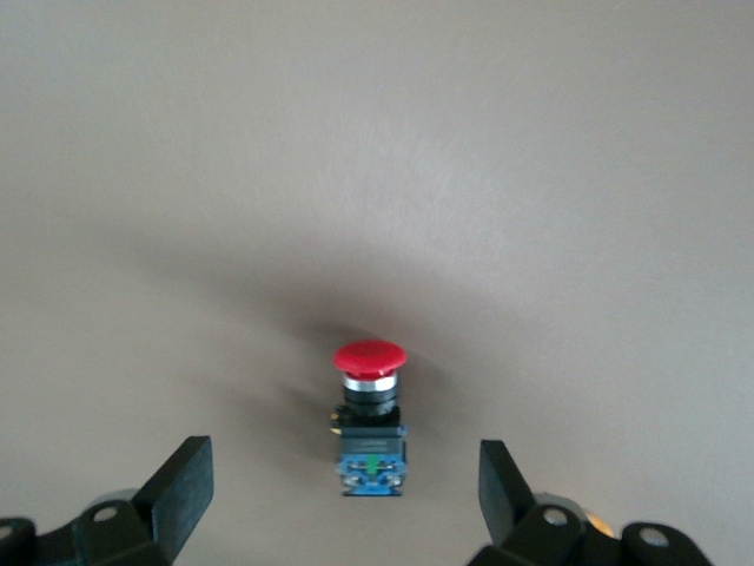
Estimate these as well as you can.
The along-axis distance from the fingertips to the button located at 371,415 works out to 2.9 inches.
The arm's lateral step to align the jaws with the button located at 371,415 is 0.3 inches right.
